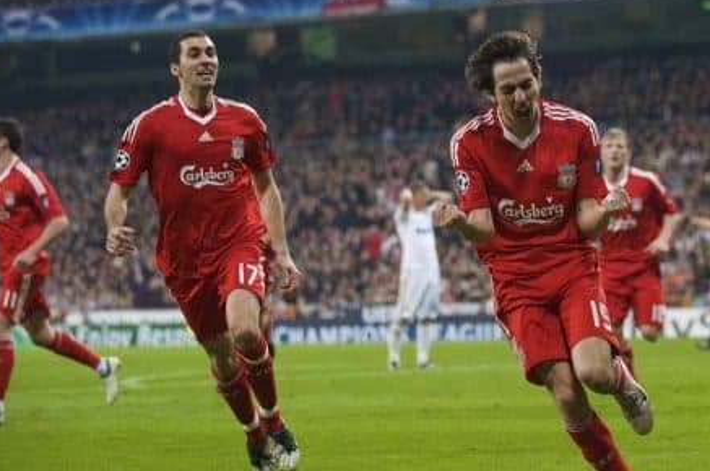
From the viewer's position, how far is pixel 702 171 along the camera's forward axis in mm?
42749

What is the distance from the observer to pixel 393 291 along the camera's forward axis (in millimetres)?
41197

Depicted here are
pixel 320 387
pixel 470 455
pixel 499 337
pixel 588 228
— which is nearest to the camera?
pixel 588 228

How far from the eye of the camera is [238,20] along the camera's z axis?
46.8 m

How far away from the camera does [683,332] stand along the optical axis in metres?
34.9

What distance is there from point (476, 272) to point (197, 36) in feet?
97.9

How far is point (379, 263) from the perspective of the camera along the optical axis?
42.7 m

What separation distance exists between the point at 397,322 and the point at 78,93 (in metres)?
33.0

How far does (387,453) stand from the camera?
12514mm

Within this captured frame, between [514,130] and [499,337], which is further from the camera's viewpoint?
[499,337]

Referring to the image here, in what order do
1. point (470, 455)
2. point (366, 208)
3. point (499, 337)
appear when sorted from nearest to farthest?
point (470, 455), point (499, 337), point (366, 208)

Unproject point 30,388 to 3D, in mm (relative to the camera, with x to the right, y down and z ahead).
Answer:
(-4281, 2023, 22253)

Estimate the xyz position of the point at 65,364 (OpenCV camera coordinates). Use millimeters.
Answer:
(-5028, 2246, 29365)

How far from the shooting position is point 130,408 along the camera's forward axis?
18.1 meters

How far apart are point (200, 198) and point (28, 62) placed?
154ft

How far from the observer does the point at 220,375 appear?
35.9 feet

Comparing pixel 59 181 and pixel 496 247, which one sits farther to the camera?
pixel 59 181

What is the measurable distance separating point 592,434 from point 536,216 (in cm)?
117

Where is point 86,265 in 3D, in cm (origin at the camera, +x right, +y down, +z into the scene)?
(-751, 84, 4736)

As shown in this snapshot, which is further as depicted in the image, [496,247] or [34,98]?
[34,98]

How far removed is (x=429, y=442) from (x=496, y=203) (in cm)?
485

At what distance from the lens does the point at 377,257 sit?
43087 mm

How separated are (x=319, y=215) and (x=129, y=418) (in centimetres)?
2979
